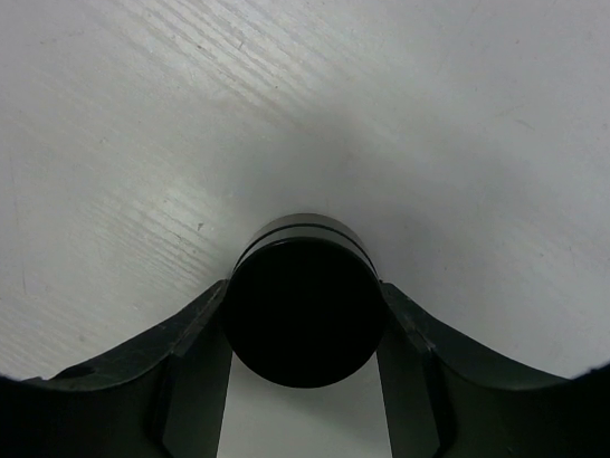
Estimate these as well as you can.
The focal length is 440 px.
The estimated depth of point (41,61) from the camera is 13.4 centimeters.
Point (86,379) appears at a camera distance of 6.7 centimeters.
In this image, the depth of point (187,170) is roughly 14.1 centimeters.
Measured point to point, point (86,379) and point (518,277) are 13.6 centimeters apart.
